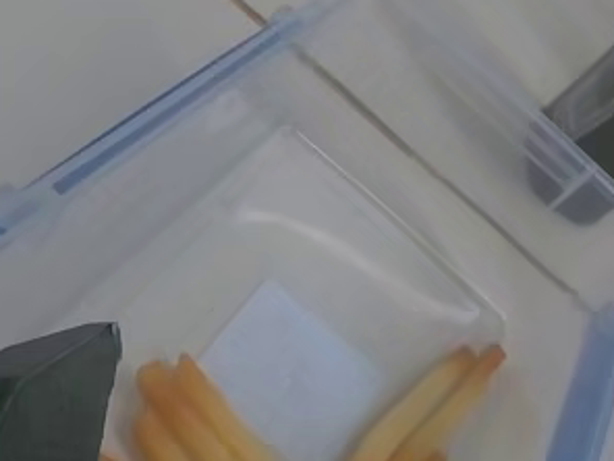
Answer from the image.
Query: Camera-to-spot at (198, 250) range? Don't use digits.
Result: two hundred twenty-five millimetres
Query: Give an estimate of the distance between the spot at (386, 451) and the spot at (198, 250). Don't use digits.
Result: seventy-four millimetres
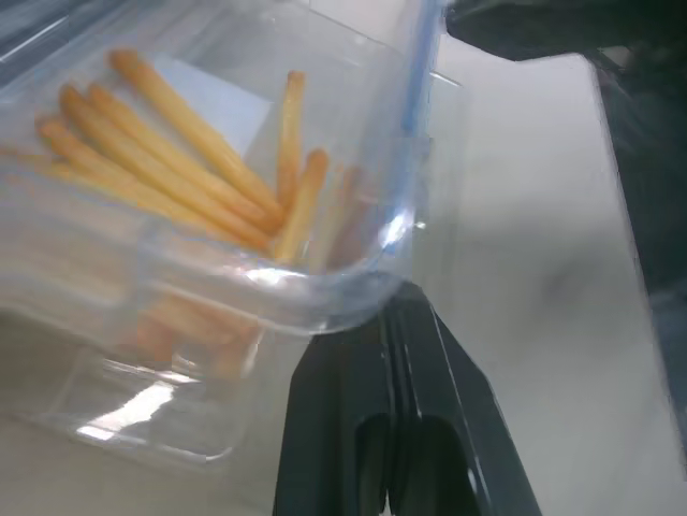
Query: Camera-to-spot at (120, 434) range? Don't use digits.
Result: one hundred seven millimetres
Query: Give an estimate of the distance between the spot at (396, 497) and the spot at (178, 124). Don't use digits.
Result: one hundred forty-seven millimetres
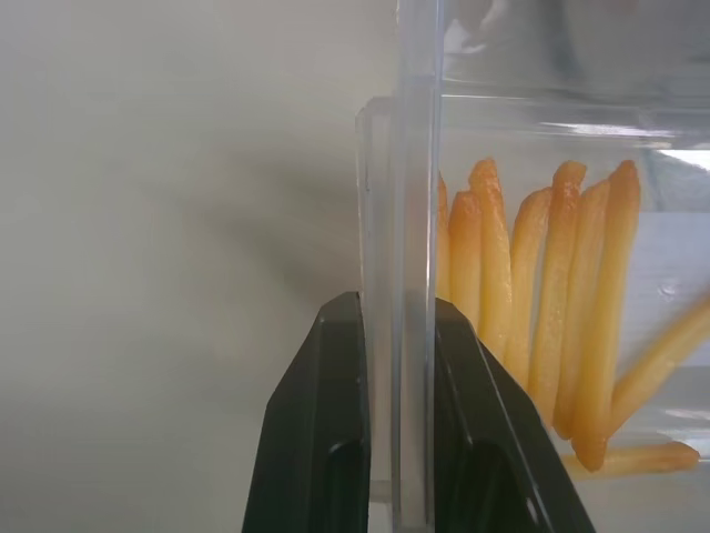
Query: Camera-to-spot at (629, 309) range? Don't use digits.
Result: one hundred twenty-one millimetres
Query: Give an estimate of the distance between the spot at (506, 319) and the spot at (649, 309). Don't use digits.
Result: forty-seven millimetres
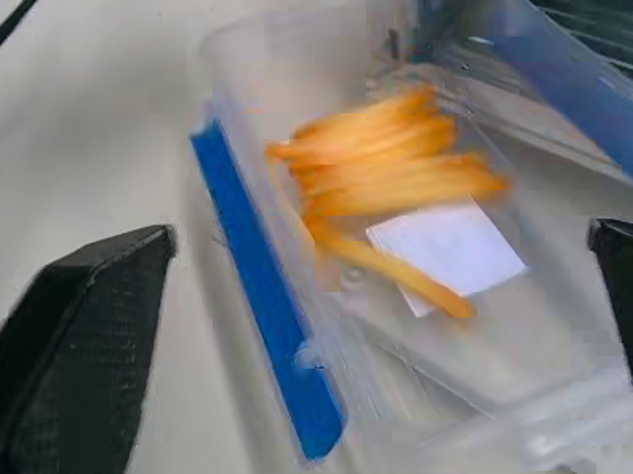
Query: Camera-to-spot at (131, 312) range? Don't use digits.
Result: eighty-six millimetres
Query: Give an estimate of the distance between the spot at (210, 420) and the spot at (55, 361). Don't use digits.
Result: one hundred ninety-seven millimetres
